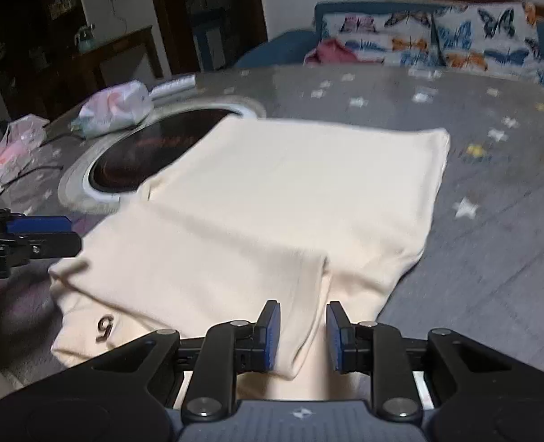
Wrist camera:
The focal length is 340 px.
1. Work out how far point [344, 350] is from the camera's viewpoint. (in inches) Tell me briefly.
Measured from the camera, point [344, 350] is 3.7 inches away.
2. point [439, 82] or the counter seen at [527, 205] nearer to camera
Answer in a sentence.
Of point [439, 82] and the counter seen at [527, 205], the lower depth value goes to the counter seen at [527, 205].
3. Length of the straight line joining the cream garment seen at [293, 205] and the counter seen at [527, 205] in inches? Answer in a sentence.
A straight line from the cream garment seen at [293, 205] to the counter seen at [527, 205] would be 8.0 inches long.
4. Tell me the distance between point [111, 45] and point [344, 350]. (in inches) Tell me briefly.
The distance of point [111, 45] from point [344, 350] is about 96.8 inches.
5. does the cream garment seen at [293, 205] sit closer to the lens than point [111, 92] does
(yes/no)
yes
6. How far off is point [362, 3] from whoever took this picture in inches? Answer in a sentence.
The estimated depth of point [362, 3] from the camera is 60.5 inches.
